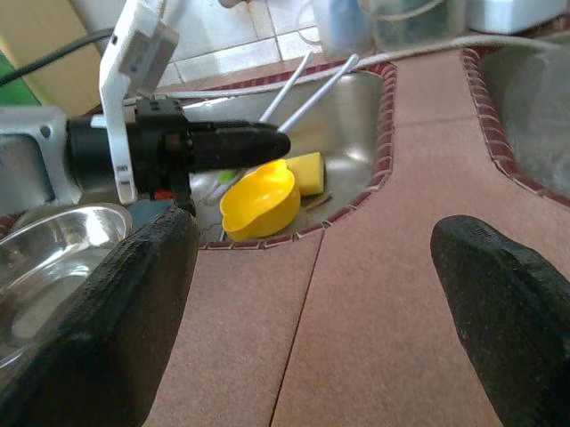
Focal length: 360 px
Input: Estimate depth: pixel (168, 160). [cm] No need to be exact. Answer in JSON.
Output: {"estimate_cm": 23}
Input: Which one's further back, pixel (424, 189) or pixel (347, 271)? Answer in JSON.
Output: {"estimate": "pixel (424, 189)"}
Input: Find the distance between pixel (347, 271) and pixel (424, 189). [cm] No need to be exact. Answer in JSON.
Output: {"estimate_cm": 8}
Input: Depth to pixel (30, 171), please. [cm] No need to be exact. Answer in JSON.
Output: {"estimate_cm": 20}
